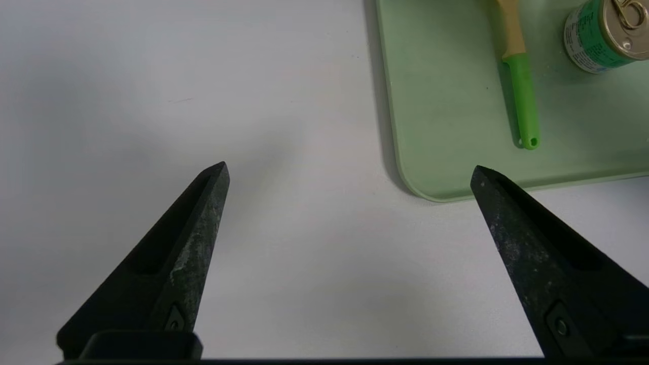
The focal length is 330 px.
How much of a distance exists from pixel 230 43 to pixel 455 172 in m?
0.19

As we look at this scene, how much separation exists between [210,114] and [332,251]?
0.13 metres

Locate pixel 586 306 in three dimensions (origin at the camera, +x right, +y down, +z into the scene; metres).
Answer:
(0.056, 0.026, 0.069)

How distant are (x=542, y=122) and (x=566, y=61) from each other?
59 millimetres

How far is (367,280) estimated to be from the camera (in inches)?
9.52

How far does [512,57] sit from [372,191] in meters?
0.15

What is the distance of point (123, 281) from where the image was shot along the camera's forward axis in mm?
72

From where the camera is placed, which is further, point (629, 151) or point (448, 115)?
point (629, 151)

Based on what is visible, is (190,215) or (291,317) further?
(291,317)

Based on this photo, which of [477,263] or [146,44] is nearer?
[146,44]

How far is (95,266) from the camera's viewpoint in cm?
21.2

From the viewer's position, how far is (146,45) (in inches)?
8.80

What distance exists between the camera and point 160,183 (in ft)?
0.73

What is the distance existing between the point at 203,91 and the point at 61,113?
9.2 centimetres

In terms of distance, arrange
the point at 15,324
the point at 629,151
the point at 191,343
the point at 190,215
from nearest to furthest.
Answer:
1. the point at 191,343
2. the point at 190,215
3. the point at 15,324
4. the point at 629,151

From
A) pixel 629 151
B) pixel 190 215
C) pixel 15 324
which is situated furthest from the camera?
pixel 629 151

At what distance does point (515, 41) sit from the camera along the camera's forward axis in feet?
0.83

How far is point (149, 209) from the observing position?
21.9 centimetres

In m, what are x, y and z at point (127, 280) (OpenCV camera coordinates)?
(-0.044, 0.021, 0.072)

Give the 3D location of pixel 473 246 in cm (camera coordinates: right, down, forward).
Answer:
(11.8, 4.9, 25.7)

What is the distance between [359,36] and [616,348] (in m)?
0.24

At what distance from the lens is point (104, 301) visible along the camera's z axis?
68mm

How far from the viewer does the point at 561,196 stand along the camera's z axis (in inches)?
10.68
